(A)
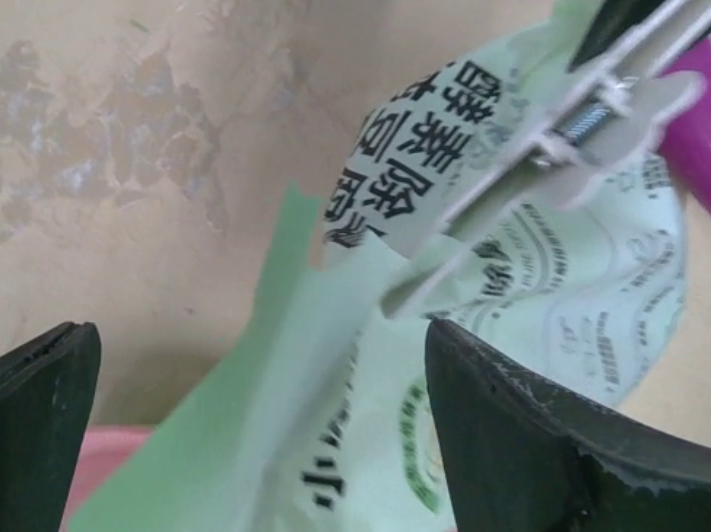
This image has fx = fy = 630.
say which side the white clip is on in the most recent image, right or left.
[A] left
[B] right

[B] right

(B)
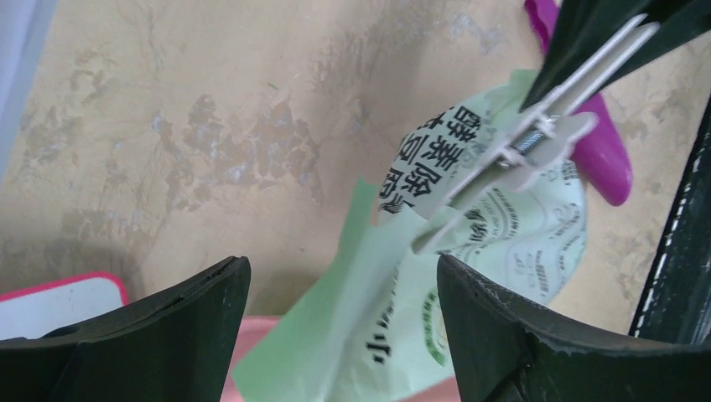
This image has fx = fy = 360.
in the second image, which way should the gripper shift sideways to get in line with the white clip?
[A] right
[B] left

[A] right

